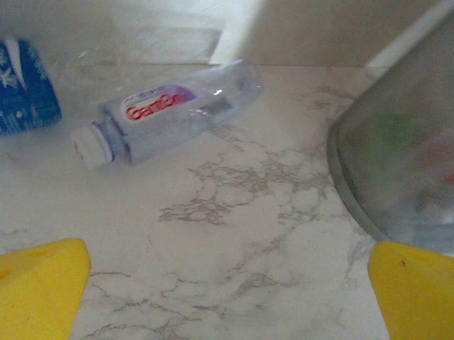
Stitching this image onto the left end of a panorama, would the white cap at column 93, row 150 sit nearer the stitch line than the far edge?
No

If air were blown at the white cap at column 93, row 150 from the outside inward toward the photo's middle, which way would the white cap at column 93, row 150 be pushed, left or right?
Right

